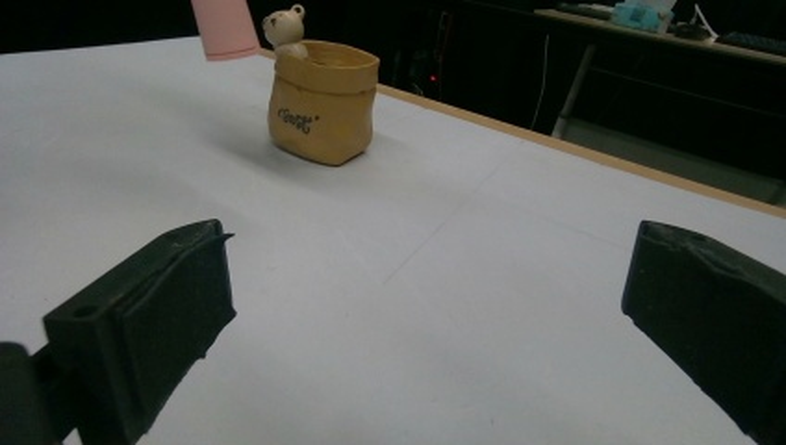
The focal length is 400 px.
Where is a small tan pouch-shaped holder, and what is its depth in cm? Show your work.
Location: (323, 93)
Opposite edges: (272, 97), (371, 107)
Span in pixels = √((371 − 272)² + (107 − 97)²) = 100 px
Physical span ≈ 7.6 cm
Distance = focal length × physical span ÷ span in pixels = 400 × 7.6 ÷ 100 = 30.4 cm
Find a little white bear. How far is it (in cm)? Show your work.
Location: (282, 23)
Opposite edges: (264, 33), (303, 31)
Span in pixels = √((303 − 264)² + (33 − 31)²) = 39 px
Physical span ≈ 2.7 cm
Distance = focal length × physical span ÷ span in pixels = 400 × 2.7 ÷ 39 = 27.7 cm
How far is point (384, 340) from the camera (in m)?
0.18
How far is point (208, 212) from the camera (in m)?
0.25
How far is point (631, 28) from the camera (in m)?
1.04
